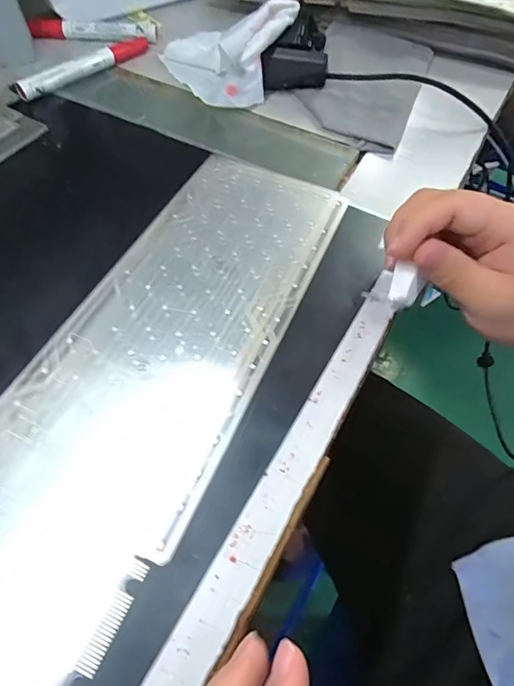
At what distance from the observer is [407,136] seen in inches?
15.34

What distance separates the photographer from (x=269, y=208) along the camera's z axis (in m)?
0.33

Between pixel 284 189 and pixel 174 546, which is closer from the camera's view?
pixel 174 546

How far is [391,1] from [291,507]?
0.51m

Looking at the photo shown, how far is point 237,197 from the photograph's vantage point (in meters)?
0.34

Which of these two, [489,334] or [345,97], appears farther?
[345,97]

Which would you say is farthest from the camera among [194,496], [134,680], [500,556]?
[500,556]

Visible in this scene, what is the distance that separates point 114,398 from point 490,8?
1.667ft

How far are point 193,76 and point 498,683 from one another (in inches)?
21.97

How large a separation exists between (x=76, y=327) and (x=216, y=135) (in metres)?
0.23

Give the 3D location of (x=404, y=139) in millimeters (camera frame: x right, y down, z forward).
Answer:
(129, -178, 386)

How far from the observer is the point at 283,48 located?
1.308ft

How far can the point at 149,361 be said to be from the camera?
26.0cm

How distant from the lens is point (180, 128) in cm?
40.8

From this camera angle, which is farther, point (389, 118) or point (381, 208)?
point (389, 118)

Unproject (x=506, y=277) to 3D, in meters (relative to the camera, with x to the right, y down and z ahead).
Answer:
(0.138, -0.036, 0.243)

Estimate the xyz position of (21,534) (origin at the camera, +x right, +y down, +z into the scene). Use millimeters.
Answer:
(-112, 91, 211)

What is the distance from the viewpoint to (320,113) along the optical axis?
15.95 inches

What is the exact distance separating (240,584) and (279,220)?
23.7cm

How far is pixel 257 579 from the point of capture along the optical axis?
0.20 m

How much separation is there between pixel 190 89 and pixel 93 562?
40.9 centimetres

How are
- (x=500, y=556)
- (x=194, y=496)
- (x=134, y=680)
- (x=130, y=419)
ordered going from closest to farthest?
(x=134, y=680) < (x=194, y=496) < (x=130, y=419) < (x=500, y=556)

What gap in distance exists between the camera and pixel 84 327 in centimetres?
27.2
